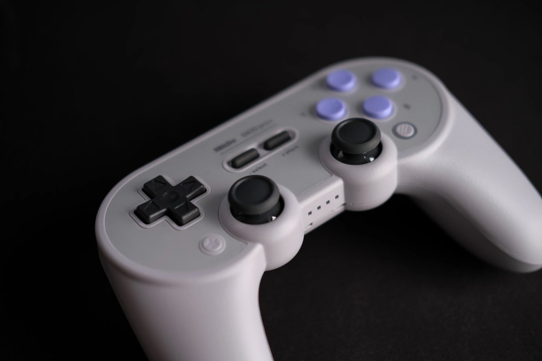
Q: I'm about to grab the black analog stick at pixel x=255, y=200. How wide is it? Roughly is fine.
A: approx. 2 centimetres
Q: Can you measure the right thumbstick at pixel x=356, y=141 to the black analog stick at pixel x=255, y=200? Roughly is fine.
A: approx. 4 centimetres
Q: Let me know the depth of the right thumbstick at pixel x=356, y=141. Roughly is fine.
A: approx. 33 centimetres
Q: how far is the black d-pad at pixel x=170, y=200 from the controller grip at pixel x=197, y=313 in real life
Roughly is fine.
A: approx. 4 centimetres
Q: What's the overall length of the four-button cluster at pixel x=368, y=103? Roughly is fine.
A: approx. 3 centimetres
